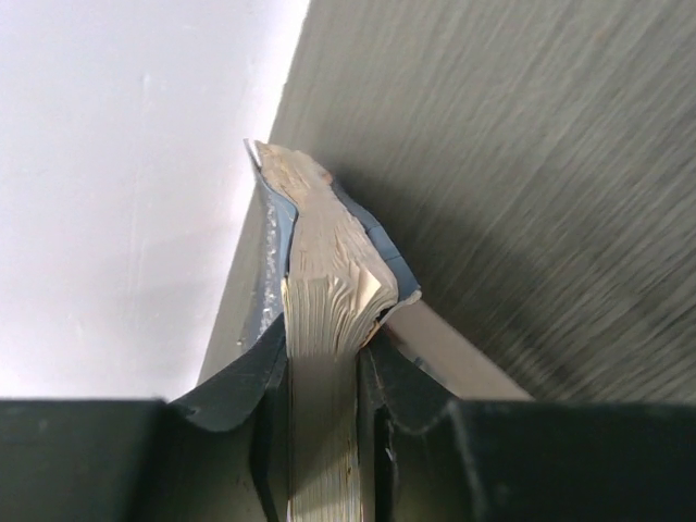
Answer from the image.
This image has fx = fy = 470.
Given the surface at 497,210 and the surface at 90,111, return the one farther from the camera.
surface at 90,111
what is distance of the surface at 408,500 to the camera
Use centimetres. Just the number.
6.0
Which is further off, the surface at 291,21 or the surface at 300,447?
surface at 291,21
Quick one: depth of the surface at 374,79 (centimetres)? Just the number.
25.4
